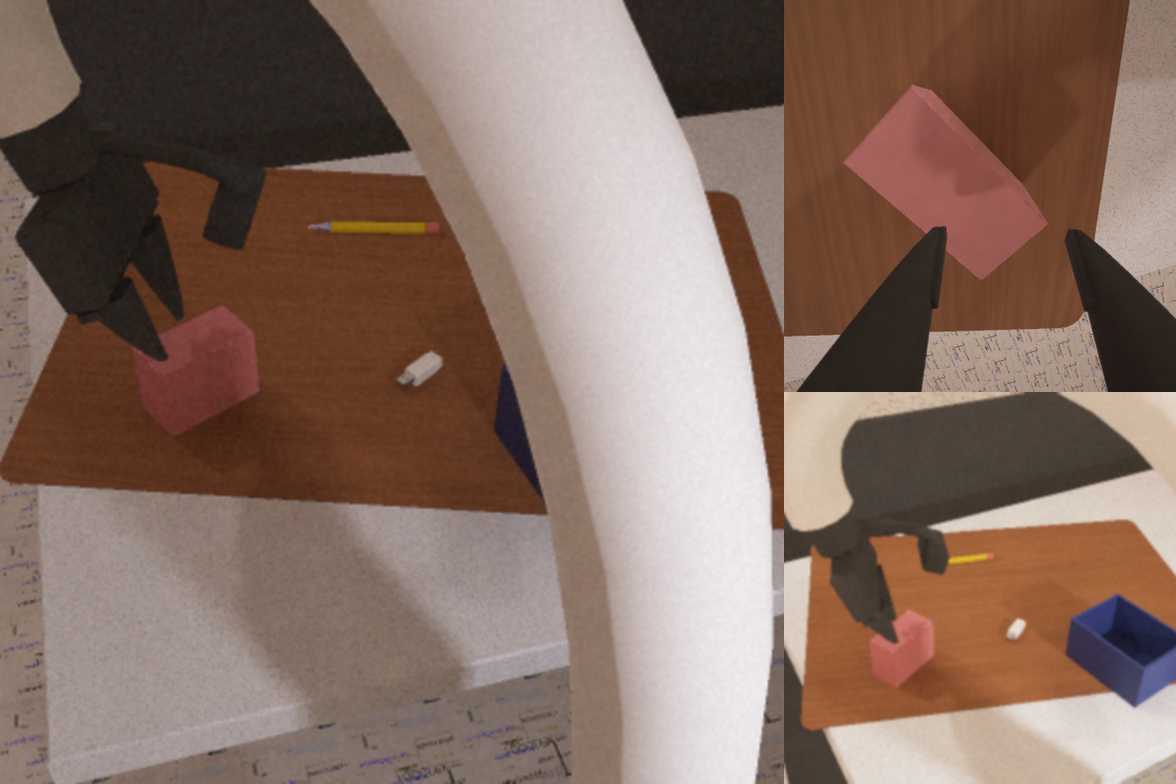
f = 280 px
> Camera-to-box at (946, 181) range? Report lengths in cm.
around 10.8 centimetres
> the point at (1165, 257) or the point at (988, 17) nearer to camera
the point at (988, 17)
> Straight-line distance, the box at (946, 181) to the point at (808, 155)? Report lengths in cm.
around 10.3 centimetres
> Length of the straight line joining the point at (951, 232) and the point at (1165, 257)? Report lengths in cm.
around 16.4 centimetres
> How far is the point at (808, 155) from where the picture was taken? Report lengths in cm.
around 16.1 centimetres
